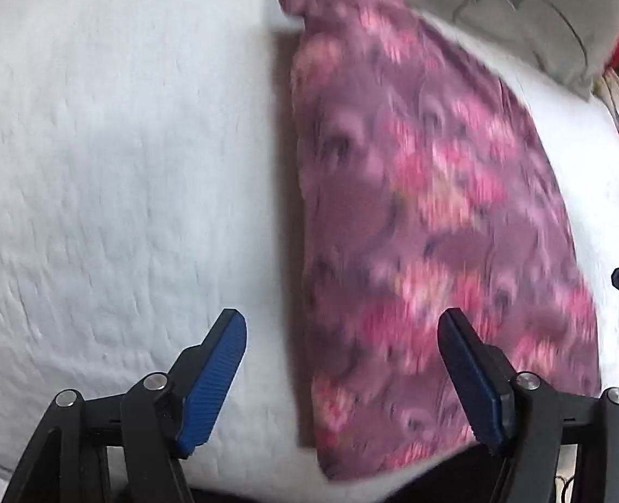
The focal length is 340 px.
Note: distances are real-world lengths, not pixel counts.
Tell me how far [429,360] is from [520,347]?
0.240 ft

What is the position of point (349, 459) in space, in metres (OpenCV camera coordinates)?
(0.016, 0.100, 0.138)

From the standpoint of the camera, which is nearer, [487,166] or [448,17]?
[487,166]

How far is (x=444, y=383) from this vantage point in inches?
6.18

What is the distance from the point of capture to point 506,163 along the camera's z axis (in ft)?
0.65

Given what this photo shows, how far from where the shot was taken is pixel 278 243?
183 mm

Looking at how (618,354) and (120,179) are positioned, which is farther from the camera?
(618,354)

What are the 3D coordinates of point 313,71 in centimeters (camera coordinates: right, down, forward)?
(0.0, -9.6, 16.2)

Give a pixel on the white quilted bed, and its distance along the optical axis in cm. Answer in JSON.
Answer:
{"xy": [85, 174], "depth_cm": 15.6}

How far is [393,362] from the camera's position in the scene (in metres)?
0.15

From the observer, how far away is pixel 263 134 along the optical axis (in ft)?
0.63

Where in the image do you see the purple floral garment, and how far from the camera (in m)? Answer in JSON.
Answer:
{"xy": [429, 218], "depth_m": 0.163}

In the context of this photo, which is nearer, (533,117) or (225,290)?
(225,290)

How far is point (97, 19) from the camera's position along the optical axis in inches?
6.76

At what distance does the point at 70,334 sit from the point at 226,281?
0.09 metres

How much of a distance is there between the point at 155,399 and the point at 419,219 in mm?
139

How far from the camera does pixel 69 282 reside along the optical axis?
0.474 ft

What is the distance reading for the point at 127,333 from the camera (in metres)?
0.15

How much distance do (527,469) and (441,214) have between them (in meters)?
0.14
